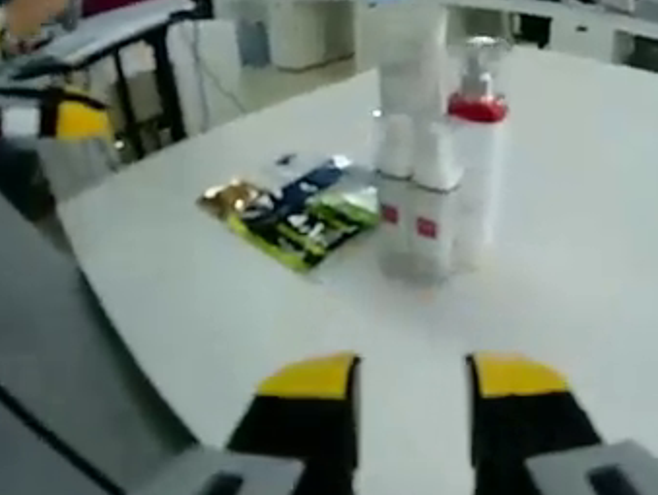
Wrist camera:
<question>how far is the surface at [488, 26] from the skincare products @ [429, 177] in real life
I need it in cm.</question>
<answer>323.0cm</answer>
<question>From the camera's viewpoint, is the surface at [288, 488] closer in than the red collar?</question>
<answer>Yes</answer>
<question>Which lies at the greater depth: the surface at [602, 181] or the surface at [375, 365]?</question>
<answer>The surface at [602, 181]</answer>
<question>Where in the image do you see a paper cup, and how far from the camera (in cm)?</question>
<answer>Not in this picture</answer>
